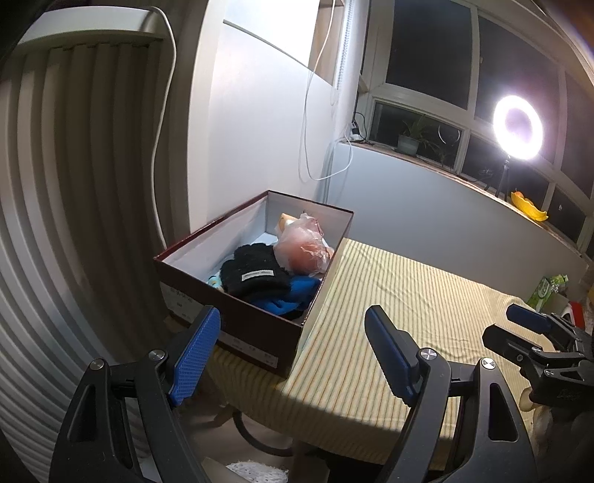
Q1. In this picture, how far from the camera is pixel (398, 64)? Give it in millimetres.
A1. 1012

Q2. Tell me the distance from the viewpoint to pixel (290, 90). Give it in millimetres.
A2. 399

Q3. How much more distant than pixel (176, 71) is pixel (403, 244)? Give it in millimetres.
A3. 638

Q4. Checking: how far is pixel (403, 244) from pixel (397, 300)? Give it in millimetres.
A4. 520

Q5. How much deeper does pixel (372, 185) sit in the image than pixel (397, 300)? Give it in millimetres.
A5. 406

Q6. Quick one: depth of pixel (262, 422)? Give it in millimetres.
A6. 275

